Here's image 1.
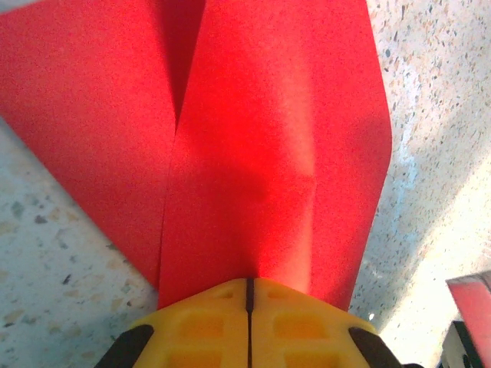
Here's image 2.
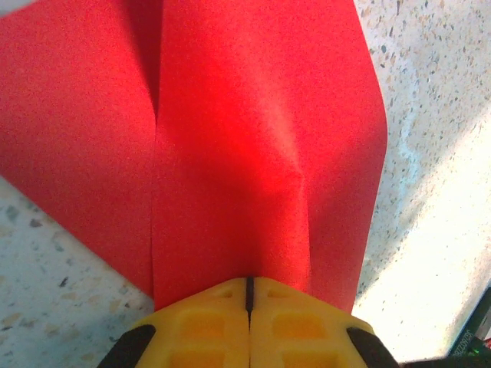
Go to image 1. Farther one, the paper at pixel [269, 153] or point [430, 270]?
point [430, 270]
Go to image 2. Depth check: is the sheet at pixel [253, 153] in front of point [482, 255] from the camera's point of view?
Yes
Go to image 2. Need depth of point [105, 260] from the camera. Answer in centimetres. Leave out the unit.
6.4
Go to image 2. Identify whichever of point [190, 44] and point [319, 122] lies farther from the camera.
point [319, 122]
